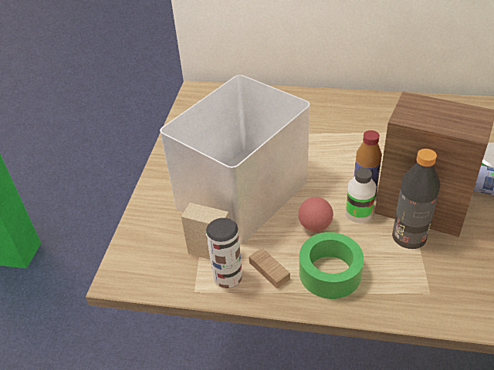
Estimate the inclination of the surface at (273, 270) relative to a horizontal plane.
0 deg
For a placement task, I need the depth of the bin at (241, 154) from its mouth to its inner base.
194 millimetres
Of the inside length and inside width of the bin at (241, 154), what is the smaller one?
178 millimetres
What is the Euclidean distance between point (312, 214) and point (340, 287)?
154 millimetres
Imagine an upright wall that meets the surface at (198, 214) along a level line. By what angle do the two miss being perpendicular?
0 deg
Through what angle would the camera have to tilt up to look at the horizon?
43 deg
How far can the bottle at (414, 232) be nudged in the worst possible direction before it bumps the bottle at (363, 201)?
49 millimetres
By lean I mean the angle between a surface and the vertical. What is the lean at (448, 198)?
0 deg
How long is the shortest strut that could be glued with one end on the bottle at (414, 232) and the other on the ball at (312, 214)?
113 millimetres
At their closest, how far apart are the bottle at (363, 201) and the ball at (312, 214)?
35 millimetres
